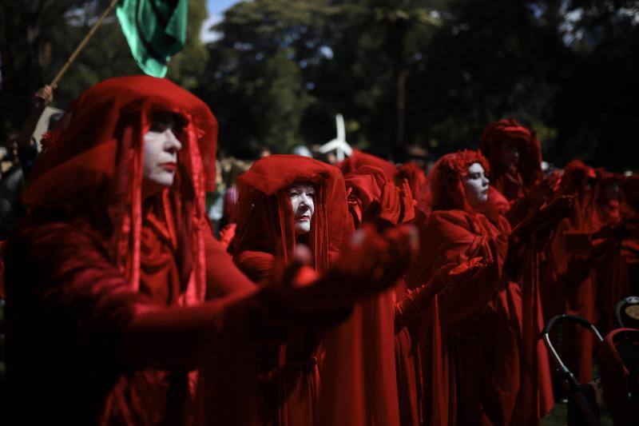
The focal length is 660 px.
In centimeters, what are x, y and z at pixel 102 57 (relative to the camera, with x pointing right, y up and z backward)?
(-1156, 826, -3522)

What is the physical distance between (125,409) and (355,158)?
4.77 metres

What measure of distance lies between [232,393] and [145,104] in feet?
3.23

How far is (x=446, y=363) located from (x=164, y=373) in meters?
3.11

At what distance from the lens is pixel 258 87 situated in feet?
174

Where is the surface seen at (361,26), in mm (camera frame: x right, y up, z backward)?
(2764, 12269, -43562)

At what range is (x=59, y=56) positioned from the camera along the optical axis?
30.1 metres

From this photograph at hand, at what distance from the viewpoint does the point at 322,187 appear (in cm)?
387

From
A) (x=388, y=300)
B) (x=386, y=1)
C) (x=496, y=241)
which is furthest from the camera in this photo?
(x=386, y=1)

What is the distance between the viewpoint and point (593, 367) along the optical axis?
8281 mm

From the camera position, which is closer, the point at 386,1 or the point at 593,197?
the point at 593,197

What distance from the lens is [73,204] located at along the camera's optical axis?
2.07 meters

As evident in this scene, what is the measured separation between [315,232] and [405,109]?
42.0 m

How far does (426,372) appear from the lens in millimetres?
4684

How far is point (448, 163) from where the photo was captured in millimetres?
5246

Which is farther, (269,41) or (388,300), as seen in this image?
(269,41)

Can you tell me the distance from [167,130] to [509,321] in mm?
3817

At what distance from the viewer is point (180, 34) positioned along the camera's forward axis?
241 inches

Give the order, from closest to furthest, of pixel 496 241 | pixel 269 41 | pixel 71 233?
pixel 71 233, pixel 496 241, pixel 269 41

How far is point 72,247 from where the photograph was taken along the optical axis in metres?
1.94

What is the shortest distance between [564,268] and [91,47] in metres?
30.1

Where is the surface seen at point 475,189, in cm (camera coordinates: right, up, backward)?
(124, 18, -526)
